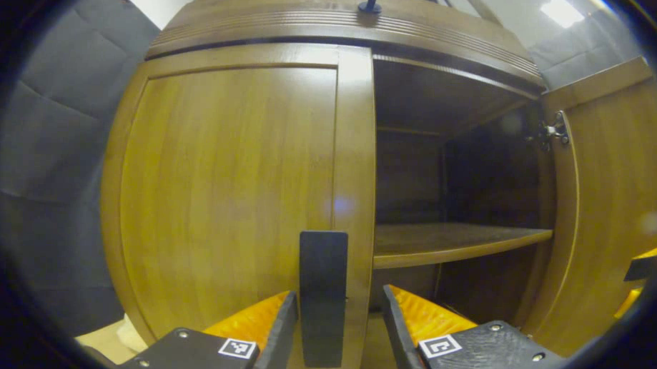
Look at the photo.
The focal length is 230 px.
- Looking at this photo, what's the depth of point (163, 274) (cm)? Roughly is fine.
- The depth is 15 centimeters.
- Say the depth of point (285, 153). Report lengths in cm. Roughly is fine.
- It's about 17 centimeters away.
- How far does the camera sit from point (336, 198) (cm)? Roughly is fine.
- It's 16 centimeters away.
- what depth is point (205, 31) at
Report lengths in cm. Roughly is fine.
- Estimated at 16 centimeters.
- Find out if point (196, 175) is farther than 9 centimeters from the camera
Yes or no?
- yes
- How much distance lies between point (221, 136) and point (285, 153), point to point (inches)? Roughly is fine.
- Approximately 2 inches.
